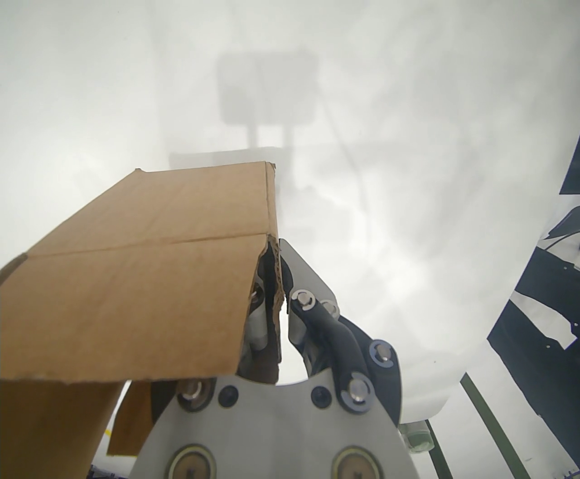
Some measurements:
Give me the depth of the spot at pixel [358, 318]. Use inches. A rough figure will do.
10
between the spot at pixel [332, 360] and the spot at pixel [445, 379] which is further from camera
spot at pixel [445, 379]
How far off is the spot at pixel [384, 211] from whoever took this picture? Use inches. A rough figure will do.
7
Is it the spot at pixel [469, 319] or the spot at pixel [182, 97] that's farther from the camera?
spot at pixel [469, 319]
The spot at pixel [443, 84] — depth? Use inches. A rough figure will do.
6
